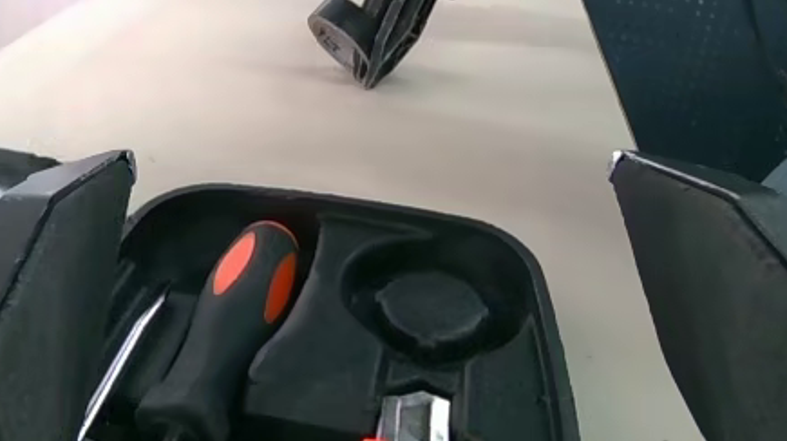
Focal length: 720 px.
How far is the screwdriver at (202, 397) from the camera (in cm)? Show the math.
Real span ≈ 2.1 cm
Opposite edges: (163, 378), (229, 411)
Apparent span = √((229 - 163)² + (411 - 378)²) = 74 px
Distance = focal length · real span / apparent span = 720 · 2.1 / 74 = 20.4 cm
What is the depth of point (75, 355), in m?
0.078
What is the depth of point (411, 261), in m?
0.252
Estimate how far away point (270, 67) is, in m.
0.445
